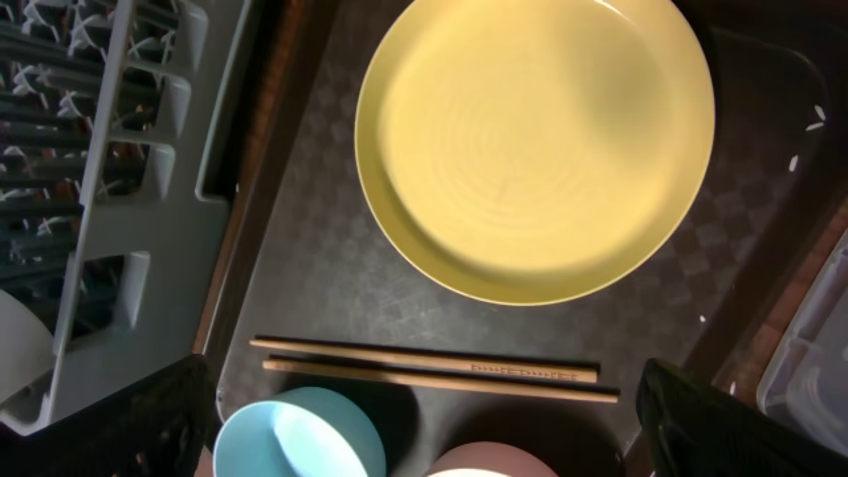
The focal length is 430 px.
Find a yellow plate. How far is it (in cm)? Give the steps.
Location: (537, 113)
Endpoints: (357, 152), (709, 152)
Span in pixels = 709 − 357 = 352 px
Physical span ≈ 18.5 cm
Distance = focal length × physical span ÷ span in pixels = 430 × 18.5 ÷ 352 = 22.6 cm
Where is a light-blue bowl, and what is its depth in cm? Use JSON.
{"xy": [301, 435], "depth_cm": 31.8}
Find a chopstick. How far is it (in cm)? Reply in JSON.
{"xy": [513, 369], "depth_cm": 26.3}
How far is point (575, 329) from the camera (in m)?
0.250
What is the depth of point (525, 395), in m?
0.264
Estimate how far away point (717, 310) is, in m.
0.226
